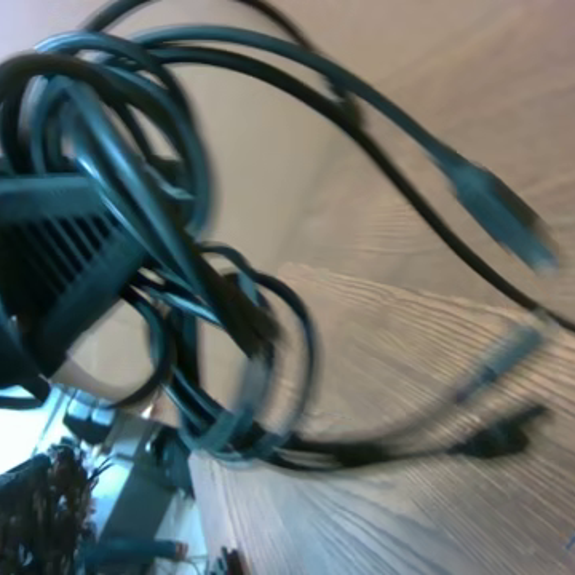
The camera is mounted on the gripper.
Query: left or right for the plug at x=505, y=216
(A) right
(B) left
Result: A
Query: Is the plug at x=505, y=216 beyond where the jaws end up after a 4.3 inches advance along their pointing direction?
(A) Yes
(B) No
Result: B
